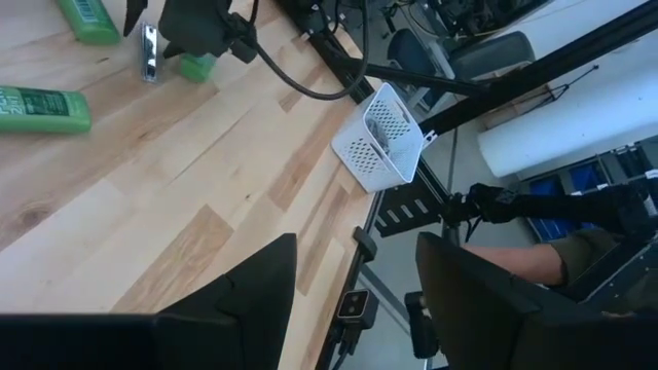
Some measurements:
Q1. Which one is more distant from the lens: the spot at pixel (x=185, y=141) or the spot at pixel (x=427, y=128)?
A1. the spot at pixel (x=427, y=128)

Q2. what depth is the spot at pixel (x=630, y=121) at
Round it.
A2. 350 centimetres

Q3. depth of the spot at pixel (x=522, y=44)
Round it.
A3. 210 centimetres

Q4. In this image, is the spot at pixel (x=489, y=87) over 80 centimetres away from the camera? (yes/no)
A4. no

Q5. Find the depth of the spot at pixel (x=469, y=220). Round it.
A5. 86 centimetres

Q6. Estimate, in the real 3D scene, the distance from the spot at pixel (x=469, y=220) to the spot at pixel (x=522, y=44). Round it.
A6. 181 centimetres

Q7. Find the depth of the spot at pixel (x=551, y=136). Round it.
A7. 396 centimetres

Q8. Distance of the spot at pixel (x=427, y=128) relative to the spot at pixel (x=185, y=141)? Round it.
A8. 52 centimetres

